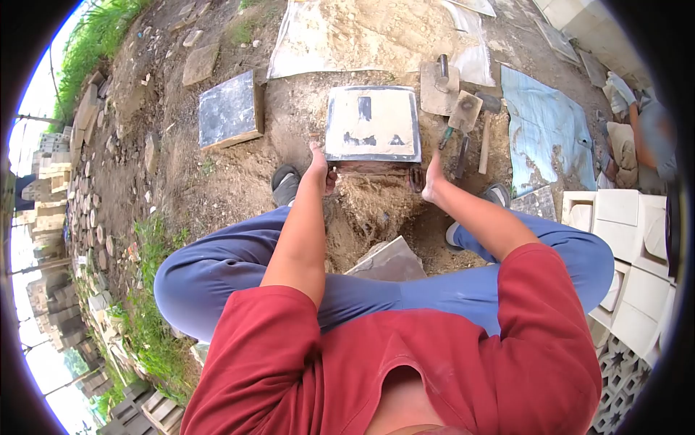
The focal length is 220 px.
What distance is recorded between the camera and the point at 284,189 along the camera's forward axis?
70.9cm

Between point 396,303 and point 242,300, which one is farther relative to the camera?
point 396,303

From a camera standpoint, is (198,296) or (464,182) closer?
(198,296)

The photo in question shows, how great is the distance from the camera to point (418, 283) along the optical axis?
43.4 cm

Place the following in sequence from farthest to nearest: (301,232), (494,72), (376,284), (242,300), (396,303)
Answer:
(494,72) → (376,284) → (396,303) → (301,232) → (242,300)

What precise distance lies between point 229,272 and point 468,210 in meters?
0.432

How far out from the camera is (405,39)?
23.58 inches

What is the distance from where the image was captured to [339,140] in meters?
0.552

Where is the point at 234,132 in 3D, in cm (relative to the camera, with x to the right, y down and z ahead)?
(-36.0, -30.9, 63.3)

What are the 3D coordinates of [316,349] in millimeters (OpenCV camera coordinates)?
(-27, 131, 208)

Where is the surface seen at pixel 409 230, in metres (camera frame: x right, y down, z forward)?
(0.211, 0.017, 0.690)

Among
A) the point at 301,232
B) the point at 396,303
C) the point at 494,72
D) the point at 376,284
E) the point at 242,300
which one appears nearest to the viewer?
the point at 242,300

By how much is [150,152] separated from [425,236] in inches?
63.72

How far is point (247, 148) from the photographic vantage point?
740mm

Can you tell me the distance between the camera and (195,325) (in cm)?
24.1

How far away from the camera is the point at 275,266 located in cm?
28.9

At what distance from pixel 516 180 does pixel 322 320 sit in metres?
0.770

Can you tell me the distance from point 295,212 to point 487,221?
13.35 inches

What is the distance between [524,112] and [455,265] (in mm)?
674

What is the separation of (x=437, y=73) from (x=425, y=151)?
314mm

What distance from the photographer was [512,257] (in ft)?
0.727

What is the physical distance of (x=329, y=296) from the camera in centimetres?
37.0

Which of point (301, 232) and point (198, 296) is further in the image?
point (301, 232)
